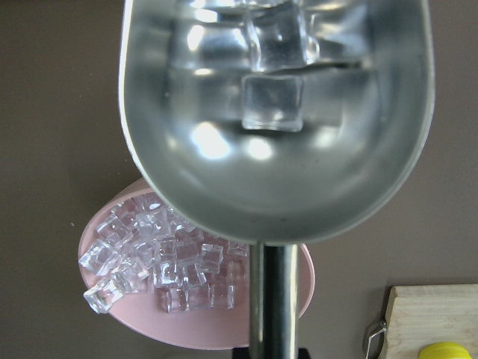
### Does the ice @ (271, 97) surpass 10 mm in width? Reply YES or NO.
YES

